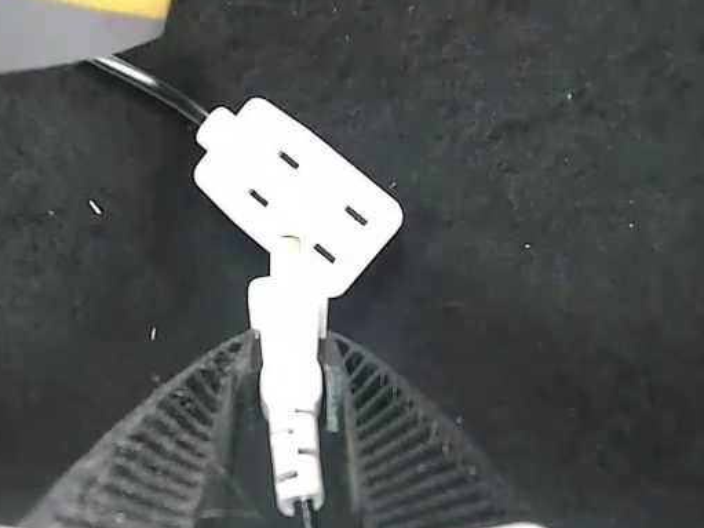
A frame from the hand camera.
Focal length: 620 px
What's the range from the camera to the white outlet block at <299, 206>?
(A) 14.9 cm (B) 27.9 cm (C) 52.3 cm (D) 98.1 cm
(A)
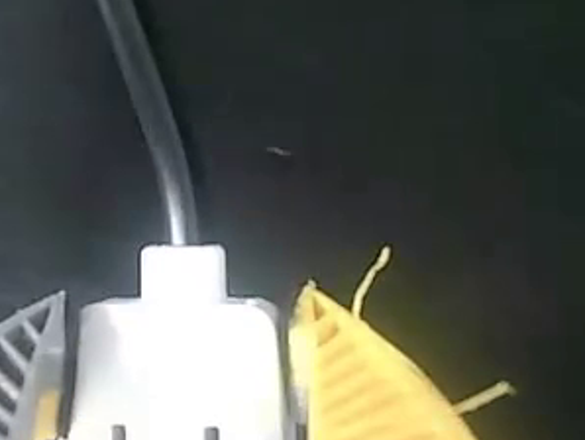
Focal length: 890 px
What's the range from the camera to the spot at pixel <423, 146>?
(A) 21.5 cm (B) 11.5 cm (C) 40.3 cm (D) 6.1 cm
(B)
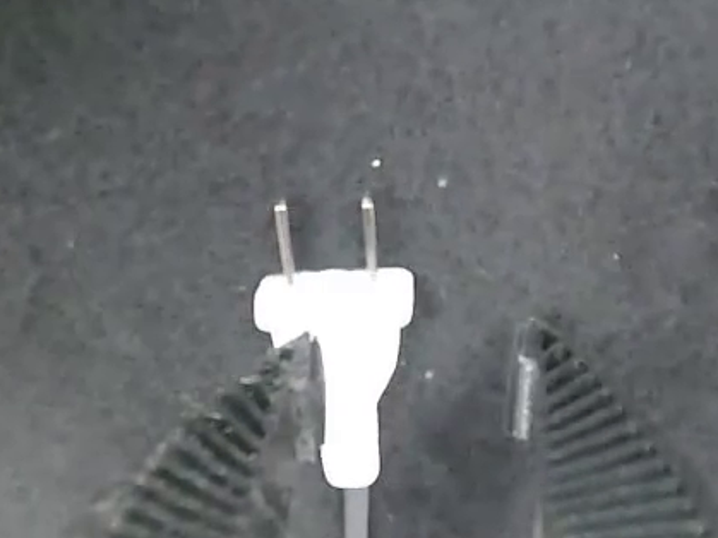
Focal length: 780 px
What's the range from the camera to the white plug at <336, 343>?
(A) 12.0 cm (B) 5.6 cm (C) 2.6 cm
(A)
